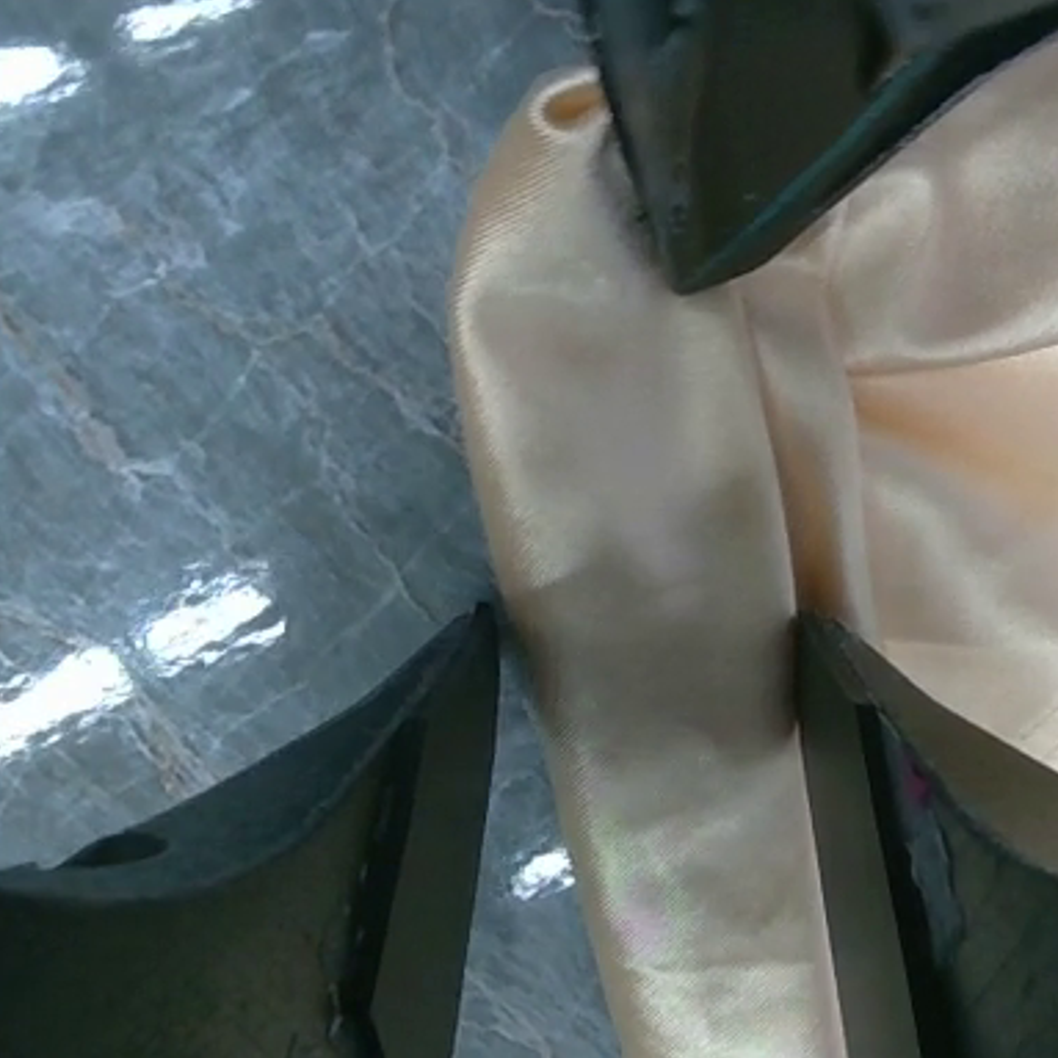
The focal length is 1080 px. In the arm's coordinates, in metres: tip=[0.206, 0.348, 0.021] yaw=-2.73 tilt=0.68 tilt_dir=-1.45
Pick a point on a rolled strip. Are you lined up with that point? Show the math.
Rolled strip: pixel (625, 656)
Going straight down, the gripper lands at: (647, 642)
Offset right in the image ≈ -0.003 m
Offset up in the image ≈ 0.000 m
Image right, in the arm's axes = (cos(yaw), sin(yaw)) = (cos(-2.73), sin(-2.73)) = (-0.916, -0.400)
Image up, in the arm's axes = (-sin(yaw), cos(yaw)) = (0.400, -0.916)
Move = offset right × image right + offset up × image up = -0.003 × (-0.916, -0.400) + 0.000 × (0.400, -0.916) = (0.003, 0.001) m
Target = tip + move = (0.206, 0.348) + (0.003, 0.001) = (0.209, 0.349) m
Distance to move = √(0.003² + 0.001²) = 0.003 m
Lined up (within 0.02 m)? 0.003 < 0.02, so yes
